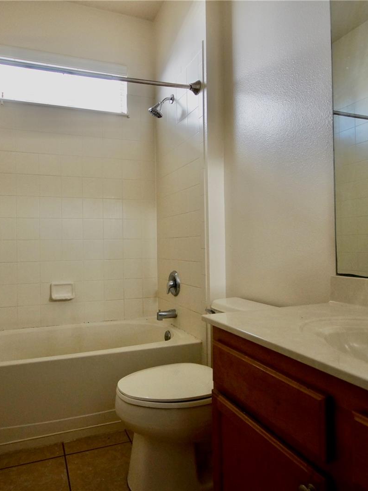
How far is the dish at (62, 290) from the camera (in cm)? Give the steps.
Endpoints: (49, 292), (74, 292)
Actual size ≈ 18.0 cm
Apparent size = 74 - 49 = 25 px
Focal length ≈ 310 px
Depth = focal length * actual size / apparent size = 310 * 18.0 / 25 = 223.2 cm
